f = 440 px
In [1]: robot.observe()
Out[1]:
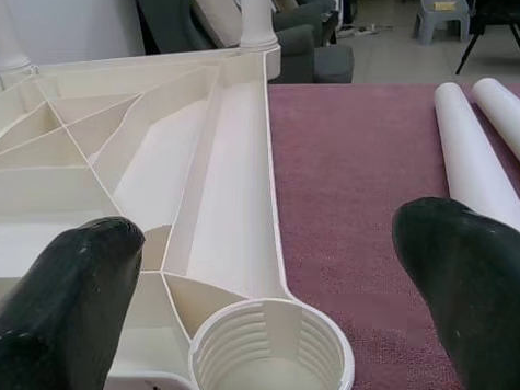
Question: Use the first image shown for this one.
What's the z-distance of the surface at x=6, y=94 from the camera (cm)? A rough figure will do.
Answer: approximately 47 cm

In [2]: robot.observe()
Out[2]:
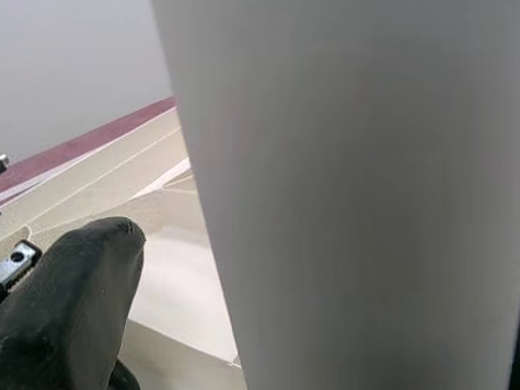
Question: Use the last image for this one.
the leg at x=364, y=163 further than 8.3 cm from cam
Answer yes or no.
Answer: no

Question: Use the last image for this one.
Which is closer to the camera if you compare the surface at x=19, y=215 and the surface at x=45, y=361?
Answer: the surface at x=45, y=361

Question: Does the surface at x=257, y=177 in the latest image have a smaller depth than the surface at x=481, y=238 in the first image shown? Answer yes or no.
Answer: yes

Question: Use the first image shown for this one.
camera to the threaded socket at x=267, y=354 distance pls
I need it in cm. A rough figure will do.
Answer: approximately 17 cm

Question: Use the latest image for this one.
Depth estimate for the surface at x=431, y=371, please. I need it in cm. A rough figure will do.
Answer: approximately 6 cm

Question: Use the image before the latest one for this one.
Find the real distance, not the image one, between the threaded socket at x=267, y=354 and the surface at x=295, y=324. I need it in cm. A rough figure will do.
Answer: approximately 2 cm

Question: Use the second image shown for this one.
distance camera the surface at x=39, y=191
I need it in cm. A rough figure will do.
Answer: approximately 32 cm

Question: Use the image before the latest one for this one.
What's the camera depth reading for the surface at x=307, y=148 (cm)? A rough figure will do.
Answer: approximately 39 cm

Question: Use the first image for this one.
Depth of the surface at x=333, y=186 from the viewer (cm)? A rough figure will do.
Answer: approximately 32 cm

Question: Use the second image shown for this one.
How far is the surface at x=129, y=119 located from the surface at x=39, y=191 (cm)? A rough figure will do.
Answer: approximately 33 cm

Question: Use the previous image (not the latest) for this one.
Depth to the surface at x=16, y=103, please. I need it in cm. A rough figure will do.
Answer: approximately 48 cm

